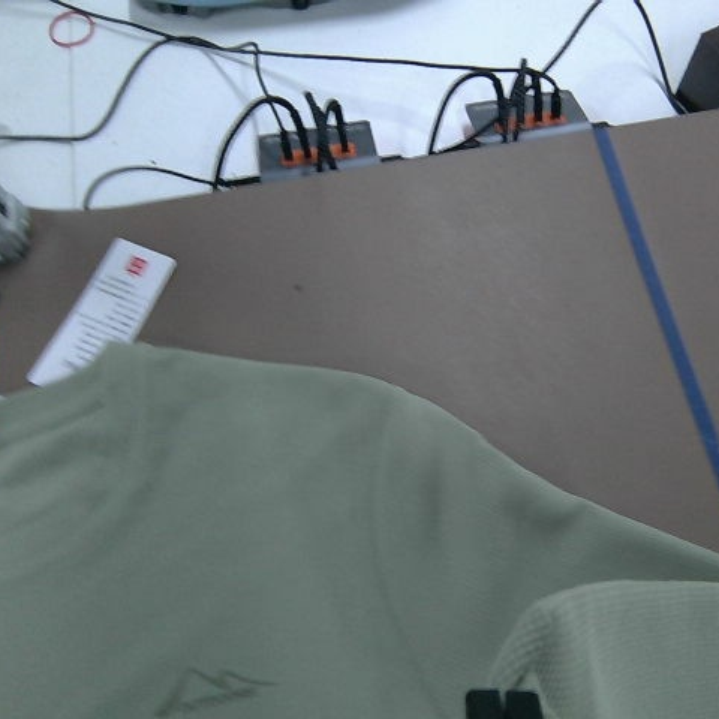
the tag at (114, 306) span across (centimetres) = 4.2
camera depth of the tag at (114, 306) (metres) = 0.412
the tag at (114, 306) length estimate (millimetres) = 86
